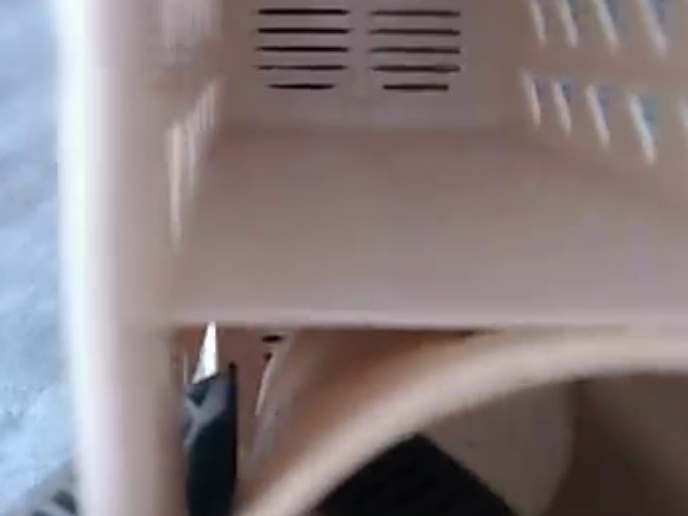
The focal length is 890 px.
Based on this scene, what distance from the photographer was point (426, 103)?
0.246 m

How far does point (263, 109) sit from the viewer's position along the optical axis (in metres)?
0.243

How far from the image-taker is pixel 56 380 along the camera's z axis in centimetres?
25.7

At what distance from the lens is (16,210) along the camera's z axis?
24.8 centimetres

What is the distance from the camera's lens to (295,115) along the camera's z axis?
24.4 centimetres

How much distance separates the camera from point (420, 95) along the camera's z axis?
0.807 feet

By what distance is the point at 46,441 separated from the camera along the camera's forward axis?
264mm

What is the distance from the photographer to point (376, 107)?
24.6 cm
